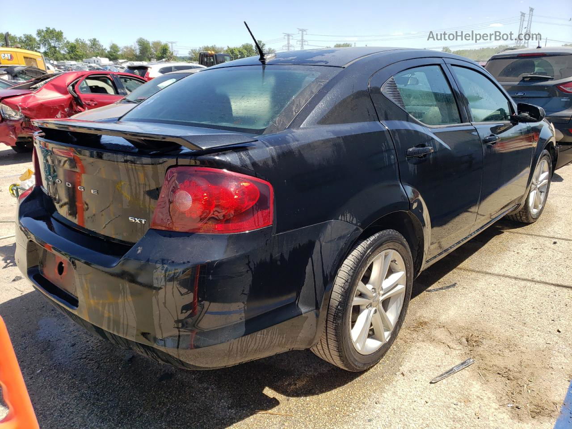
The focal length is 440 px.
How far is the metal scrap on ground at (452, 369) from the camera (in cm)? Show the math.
Edge pixels: (430, 383), (473, 359)
Real span: about 27.0 cm
Span in the image = sqrt((473 - 430)^2 + (383 - 359)^2) = 49 px
Depth = focal length * real span / span in the image = 440 * 27.0 / 49 = 242.4 cm
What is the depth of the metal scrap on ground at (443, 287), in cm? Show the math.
Edge pixels: (425, 291), (457, 284)
Real span: about 24.2 cm
Span in the image = sqrt((457 - 425)^2 + (291 - 284)^2) = 33 px
Depth = focal length * real span / span in the image = 440 * 24.2 / 33 = 322.7 cm
